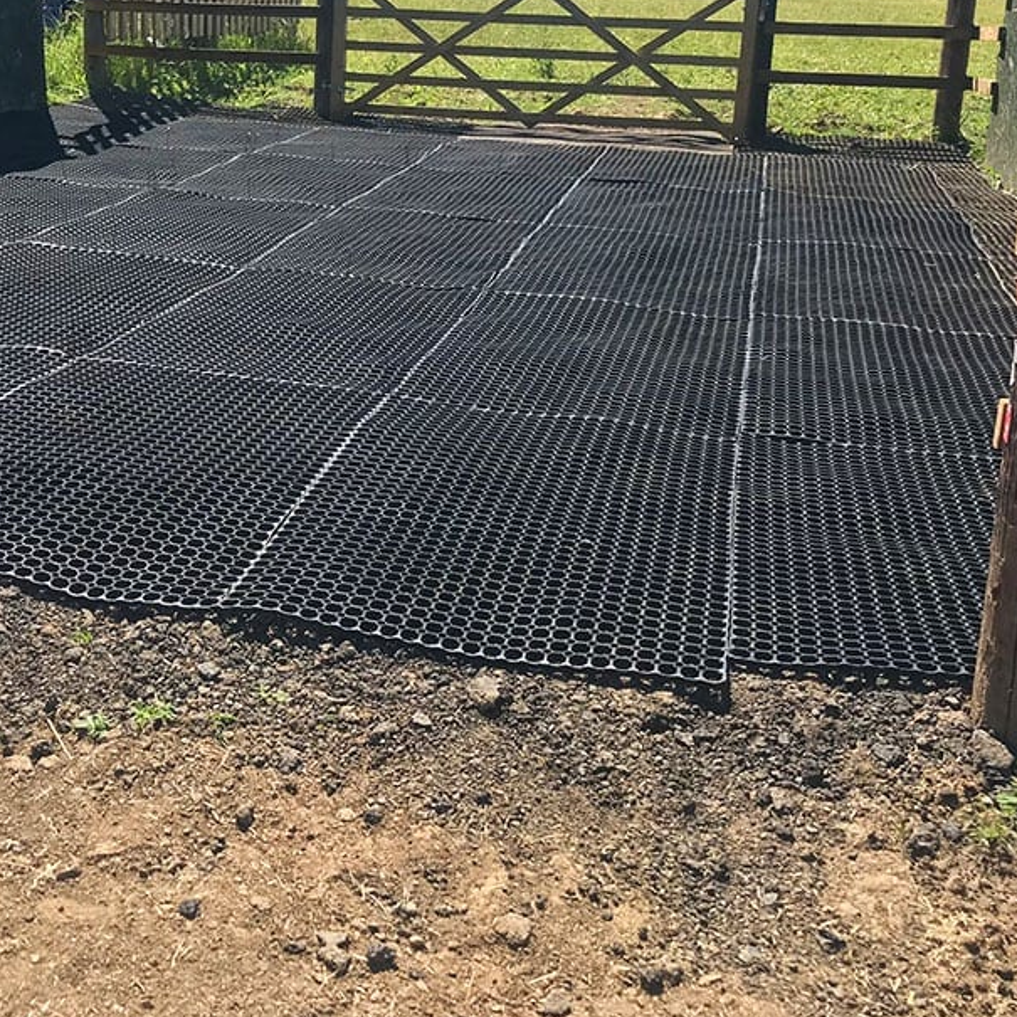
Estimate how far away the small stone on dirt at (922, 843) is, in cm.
253.1
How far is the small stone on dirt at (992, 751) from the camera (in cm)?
276.9
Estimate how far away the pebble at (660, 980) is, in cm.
219.5
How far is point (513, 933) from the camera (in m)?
2.299
